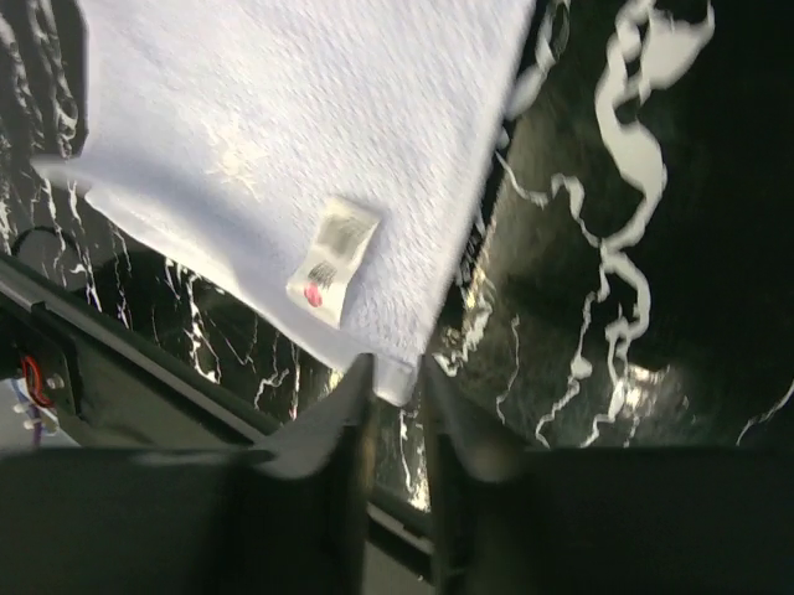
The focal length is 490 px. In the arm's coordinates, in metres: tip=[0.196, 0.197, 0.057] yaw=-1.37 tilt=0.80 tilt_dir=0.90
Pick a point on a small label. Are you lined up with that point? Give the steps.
Small label: pixel (333, 254)
Where the gripper would land if lowered straight down: (465, 322)
Error right in the image ≈ -0.059 m
Error up in the image ≈ 0.022 m
Image right, in the arm's axes = (cos(yaw), sin(yaw)) = (cos(-1.37), sin(-1.37)) = (0.199, -0.980)
Image up, in the arm's axes = (-sin(yaw), cos(yaw)) = (0.980, 0.199)
Move = error right × image right + error up × image up = -0.059 × (0.199, -0.980) + 0.022 × (0.980, 0.199) = (0.010, 0.062) m
Goal = tip + move = (0.196, 0.197) + (0.010, 0.062) = (0.206, 0.259) m
Length of the move = √(0.010² + 0.062²) = 0.063 m
Lined up (within 0.02 m)? 0.063 ≥ 0.02, so no
